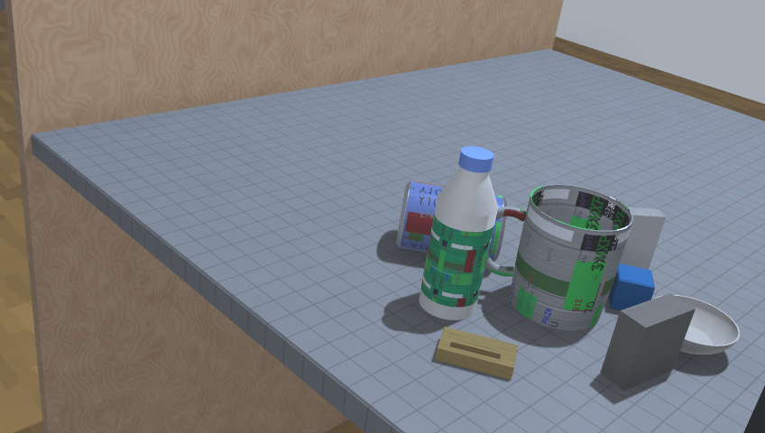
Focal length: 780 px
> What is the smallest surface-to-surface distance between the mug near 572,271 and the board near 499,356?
6.5 cm
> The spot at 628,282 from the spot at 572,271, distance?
9.7 cm
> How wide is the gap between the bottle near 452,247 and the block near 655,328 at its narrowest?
13.0 cm
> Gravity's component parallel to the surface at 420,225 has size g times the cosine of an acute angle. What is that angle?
13 deg
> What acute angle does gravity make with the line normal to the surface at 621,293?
90 deg
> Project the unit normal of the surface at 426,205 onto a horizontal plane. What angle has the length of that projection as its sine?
42 deg
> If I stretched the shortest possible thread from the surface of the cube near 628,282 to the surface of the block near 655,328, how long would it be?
6.5 cm
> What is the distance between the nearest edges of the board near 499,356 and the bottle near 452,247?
3.1 cm
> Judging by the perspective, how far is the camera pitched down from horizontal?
27 deg
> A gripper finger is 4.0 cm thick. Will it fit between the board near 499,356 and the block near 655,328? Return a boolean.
True
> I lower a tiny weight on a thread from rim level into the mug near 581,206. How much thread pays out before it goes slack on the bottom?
10.8 cm
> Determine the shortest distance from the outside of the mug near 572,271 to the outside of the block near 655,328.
5.1 cm
